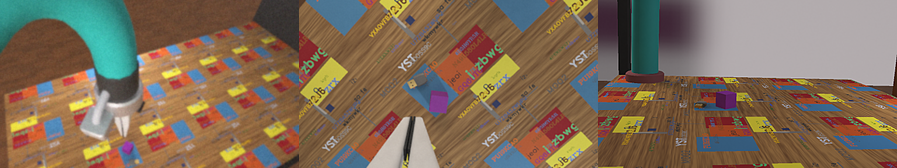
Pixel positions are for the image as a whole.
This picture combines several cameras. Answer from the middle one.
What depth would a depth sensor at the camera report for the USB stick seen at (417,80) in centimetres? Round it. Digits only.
33
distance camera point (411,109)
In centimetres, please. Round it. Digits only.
35
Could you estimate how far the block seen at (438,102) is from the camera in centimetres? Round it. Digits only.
32
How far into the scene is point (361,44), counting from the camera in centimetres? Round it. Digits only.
32
